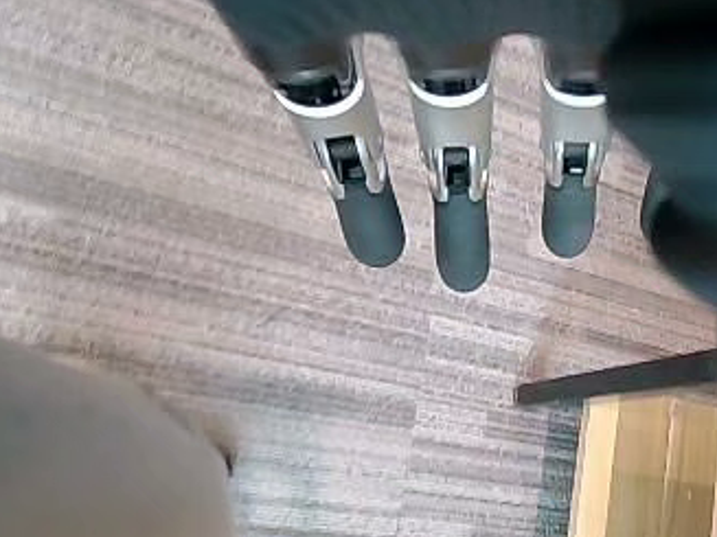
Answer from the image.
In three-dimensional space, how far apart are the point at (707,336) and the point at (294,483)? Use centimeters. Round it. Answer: 49 centimeters.
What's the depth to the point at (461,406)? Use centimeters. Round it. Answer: 60 centimeters.
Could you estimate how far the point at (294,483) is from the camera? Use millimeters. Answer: 544 millimeters.
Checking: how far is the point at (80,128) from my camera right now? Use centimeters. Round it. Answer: 57 centimeters.
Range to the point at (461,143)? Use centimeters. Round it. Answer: 15 centimeters.
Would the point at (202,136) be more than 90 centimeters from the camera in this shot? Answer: No.
